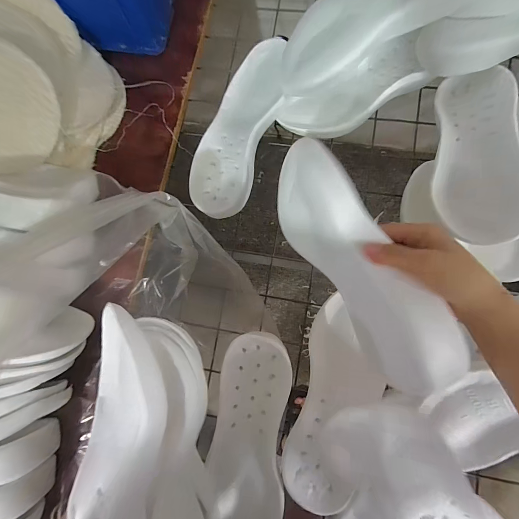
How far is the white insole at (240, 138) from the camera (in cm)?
46.4
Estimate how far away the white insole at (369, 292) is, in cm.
31.4
